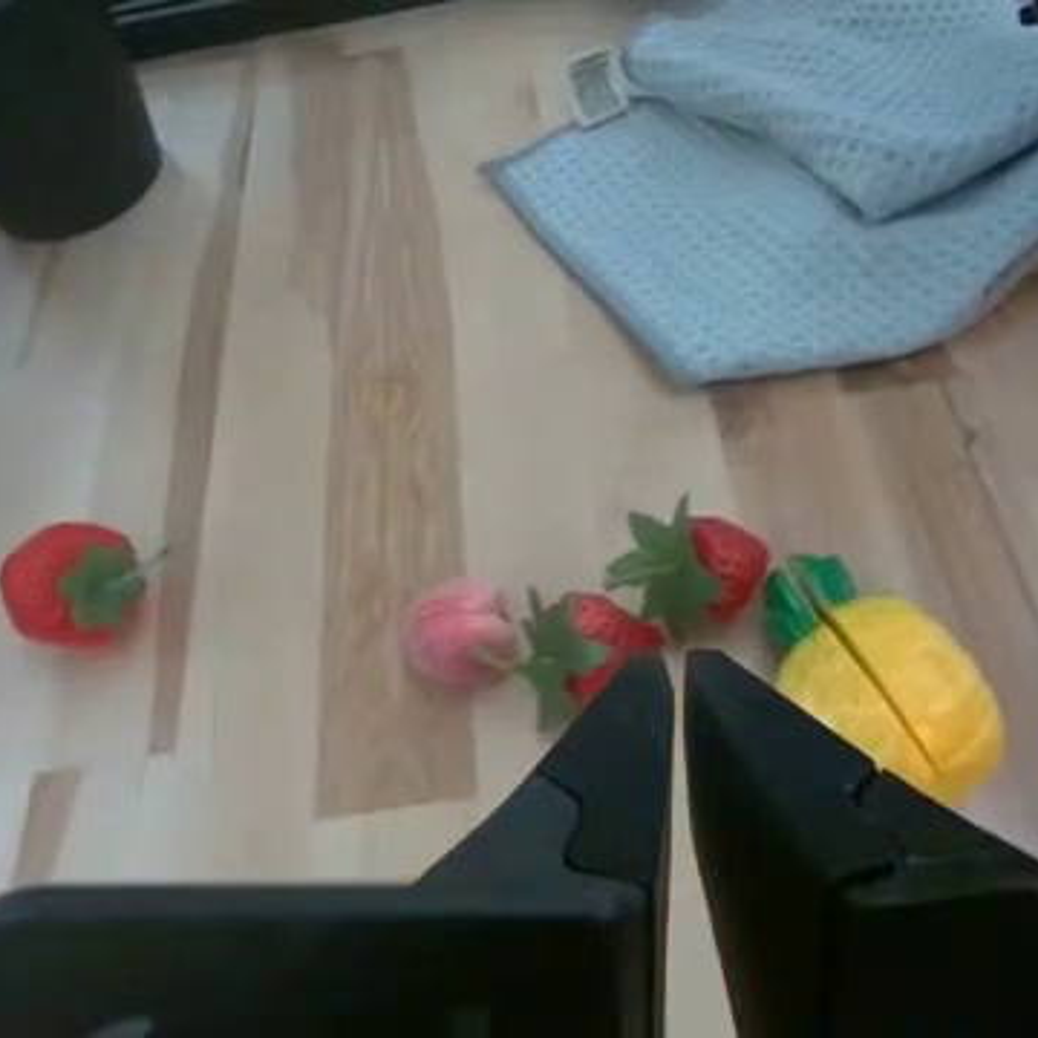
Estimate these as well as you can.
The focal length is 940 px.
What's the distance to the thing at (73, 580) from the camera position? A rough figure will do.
27 cm
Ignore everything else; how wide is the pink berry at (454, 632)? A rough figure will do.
3 cm
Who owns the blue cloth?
Can't tell from the photo
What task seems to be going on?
Picking up toy fruit
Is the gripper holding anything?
It doesn't appear to be holding anything.
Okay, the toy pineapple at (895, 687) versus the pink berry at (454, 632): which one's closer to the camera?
The toy pineapple
